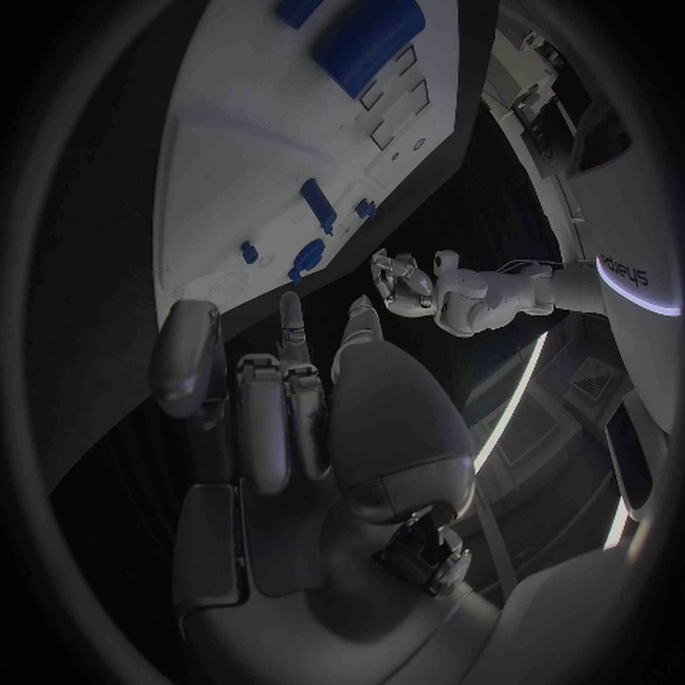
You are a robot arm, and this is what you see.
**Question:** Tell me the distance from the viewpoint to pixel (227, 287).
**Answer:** 211mm.

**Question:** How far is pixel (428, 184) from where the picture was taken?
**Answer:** 467mm.

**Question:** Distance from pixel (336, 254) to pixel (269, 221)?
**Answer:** 318mm.

